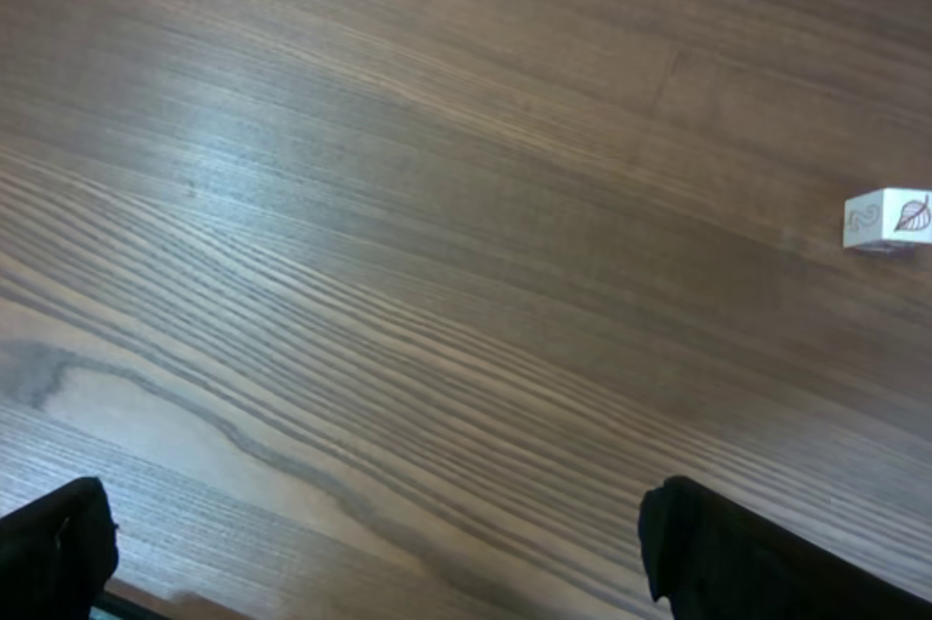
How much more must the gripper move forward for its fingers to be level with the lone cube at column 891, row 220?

~23.9 cm

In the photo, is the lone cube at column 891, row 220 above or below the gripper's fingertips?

above

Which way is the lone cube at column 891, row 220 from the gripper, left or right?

right

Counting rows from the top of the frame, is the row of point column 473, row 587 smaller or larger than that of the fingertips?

larger

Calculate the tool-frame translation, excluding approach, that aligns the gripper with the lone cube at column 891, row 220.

right: 28.8 cm; down: 2.3 cm

